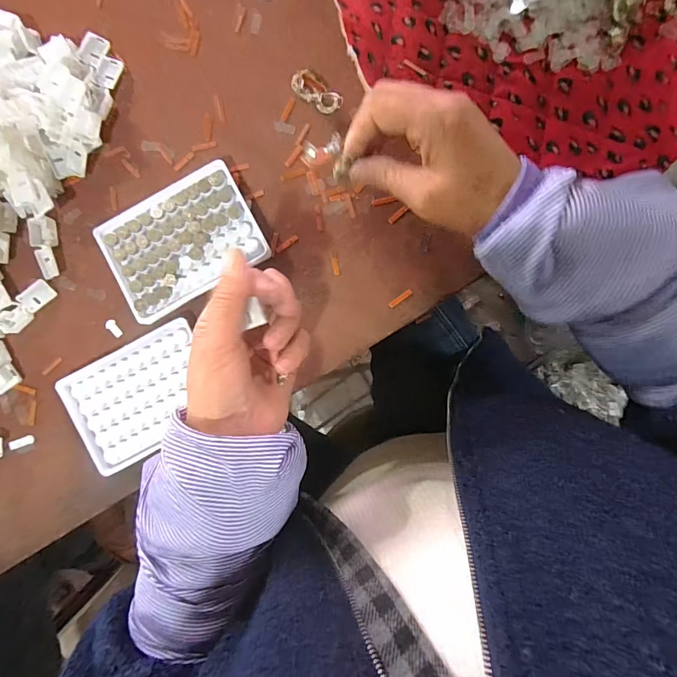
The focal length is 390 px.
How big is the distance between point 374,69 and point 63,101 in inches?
10.56

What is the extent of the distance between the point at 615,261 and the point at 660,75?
22.3 cm

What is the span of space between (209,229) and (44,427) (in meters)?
0.239

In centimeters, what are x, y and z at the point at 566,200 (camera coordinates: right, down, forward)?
(13.0, -7.8, 21.9)

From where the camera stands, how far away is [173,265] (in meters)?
0.334

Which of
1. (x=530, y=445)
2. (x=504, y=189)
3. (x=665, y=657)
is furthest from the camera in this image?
(x=530, y=445)

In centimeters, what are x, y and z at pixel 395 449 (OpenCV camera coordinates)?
(6.5, 12.8, 44.5)

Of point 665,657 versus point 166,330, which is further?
point 166,330

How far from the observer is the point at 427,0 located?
330 millimetres

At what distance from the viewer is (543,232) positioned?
0.711ft

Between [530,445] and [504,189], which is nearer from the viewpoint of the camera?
[504,189]

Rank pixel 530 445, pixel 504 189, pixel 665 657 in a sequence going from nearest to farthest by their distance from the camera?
pixel 665 657 → pixel 504 189 → pixel 530 445

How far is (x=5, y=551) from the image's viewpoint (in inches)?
14.04

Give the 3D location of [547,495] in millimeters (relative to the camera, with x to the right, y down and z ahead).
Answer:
(123, 92, 227)

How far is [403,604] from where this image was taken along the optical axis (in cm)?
22.7

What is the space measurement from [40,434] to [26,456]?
0.023 m

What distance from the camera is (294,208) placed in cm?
34.5

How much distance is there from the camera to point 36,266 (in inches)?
14.18

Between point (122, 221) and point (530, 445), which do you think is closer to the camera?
point (530, 445)

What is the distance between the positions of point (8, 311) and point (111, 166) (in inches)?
6.33

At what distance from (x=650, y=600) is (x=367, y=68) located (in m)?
0.391

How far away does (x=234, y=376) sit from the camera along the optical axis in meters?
0.243

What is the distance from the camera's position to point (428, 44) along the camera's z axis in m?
0.330
